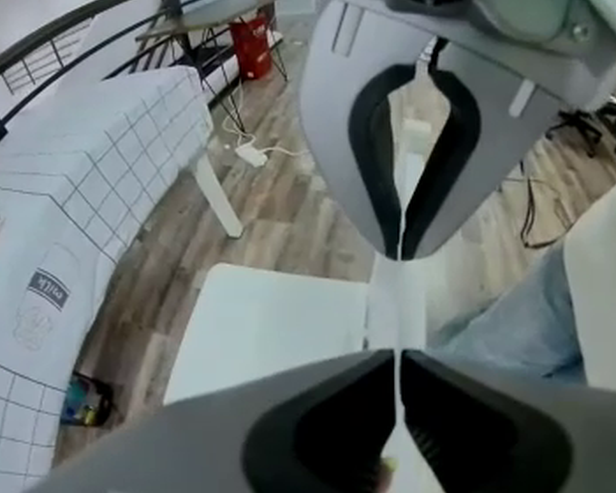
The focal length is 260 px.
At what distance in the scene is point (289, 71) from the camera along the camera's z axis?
2111 mm

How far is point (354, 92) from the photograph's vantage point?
95mm

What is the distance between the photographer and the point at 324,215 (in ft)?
4.009

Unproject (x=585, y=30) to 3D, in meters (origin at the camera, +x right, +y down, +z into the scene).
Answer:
(0.088, -0.075, 0.039)

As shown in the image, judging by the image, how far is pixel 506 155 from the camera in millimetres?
86

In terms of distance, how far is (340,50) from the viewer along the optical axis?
0.290ft

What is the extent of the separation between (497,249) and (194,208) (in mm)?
1483

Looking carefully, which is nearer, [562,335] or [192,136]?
[562,335]

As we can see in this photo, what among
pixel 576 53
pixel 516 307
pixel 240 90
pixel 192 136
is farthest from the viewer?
pixel 240 90

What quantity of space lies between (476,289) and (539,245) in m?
0.448

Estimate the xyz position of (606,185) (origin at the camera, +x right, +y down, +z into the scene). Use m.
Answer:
(1.932, -0.369, 1.003)

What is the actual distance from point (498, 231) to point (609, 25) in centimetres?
126.7

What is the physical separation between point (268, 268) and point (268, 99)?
4.551 ft

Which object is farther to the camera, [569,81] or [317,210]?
[317,210]

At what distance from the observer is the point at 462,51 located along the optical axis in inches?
2.90

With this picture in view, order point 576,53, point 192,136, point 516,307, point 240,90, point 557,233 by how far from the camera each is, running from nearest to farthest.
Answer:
point 576,53
point 516,307
point 192,136
point 557,233
point 240,90

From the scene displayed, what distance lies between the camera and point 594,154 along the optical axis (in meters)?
1.139

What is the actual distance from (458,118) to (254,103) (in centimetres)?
208.8

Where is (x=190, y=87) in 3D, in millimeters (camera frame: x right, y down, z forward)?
(-369, -449, 717)

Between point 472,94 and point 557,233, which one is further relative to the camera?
point 557,233

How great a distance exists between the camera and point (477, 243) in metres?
1.016

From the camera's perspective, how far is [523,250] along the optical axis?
0.946 m

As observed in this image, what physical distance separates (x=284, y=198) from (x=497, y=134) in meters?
1.263
